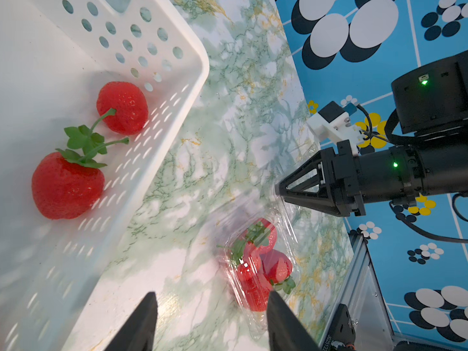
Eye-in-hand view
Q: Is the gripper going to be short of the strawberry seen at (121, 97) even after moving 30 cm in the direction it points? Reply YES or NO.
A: NO
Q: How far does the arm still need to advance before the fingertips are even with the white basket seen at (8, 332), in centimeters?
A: 1.1 cm
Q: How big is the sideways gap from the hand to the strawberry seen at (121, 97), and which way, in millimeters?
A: left: 68 mm
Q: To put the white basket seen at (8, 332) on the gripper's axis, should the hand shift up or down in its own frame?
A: down
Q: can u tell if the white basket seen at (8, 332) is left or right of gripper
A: left
